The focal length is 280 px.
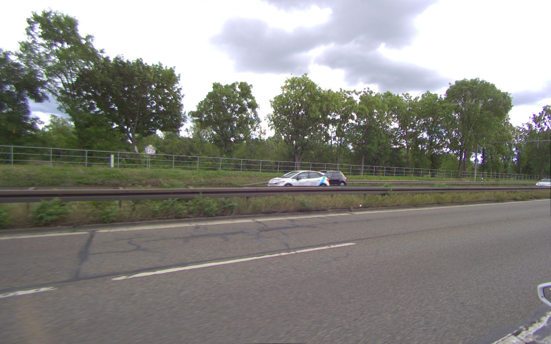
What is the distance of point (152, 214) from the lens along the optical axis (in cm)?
798

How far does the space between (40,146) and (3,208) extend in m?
20.6

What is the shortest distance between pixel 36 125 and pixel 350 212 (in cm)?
2776

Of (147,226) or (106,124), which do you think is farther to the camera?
(106,124)

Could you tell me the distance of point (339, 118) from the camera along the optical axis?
37.2 m

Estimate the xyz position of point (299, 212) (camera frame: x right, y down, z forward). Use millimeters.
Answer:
(789, 1306, 10016)

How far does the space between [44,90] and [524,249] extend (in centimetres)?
2980

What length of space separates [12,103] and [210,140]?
50.9ft

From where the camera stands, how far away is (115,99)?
1016 inches

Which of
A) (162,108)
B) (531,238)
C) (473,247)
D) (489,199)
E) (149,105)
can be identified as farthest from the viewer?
(162,108)

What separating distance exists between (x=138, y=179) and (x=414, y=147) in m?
45.4

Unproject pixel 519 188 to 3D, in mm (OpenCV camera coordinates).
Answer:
(18512, 1062, 21624)

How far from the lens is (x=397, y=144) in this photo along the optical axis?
48.6 metres

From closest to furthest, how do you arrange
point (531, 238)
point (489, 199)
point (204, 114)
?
point (531, 238) < point (489, 199) < point (204, 114)

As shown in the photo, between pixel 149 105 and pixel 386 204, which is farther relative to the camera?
pixel 149 105

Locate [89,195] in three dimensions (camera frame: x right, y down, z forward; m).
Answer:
(-4.90, 0.53, 7.35)

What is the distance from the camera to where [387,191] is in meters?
13.3

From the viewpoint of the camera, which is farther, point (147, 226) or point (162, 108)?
point (162, 108)

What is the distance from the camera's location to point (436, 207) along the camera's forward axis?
496 inches

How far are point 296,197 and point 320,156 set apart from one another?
1265 inches

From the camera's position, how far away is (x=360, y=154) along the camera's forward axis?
47.9 metres

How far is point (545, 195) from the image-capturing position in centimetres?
2186

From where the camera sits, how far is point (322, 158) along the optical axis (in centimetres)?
4427
